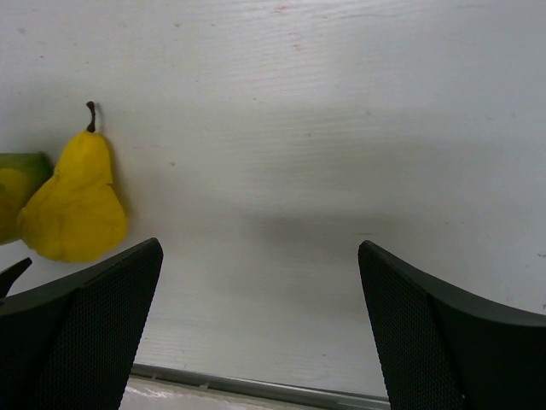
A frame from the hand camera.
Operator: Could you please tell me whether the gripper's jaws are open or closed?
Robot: The gripper's jaws are open, with a wide gap between them.
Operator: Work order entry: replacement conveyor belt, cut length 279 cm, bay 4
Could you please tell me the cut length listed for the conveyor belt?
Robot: The listed cut length is 279 cm.
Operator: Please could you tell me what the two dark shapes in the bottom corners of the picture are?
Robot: They appear to be the two jaws of the gripper.
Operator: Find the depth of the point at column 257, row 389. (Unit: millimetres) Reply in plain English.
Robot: Close to 315 mm.
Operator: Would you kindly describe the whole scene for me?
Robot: The view looks down on a pale, slightly marked surface that is mostly empty. A yellow pear with a dark stem is at the left, next to a green and yellow item that is cut off by the edge of the picture. Two dark gripper jaws reach in from the bottom corners, and a greyish strip runs along the bottom between them.
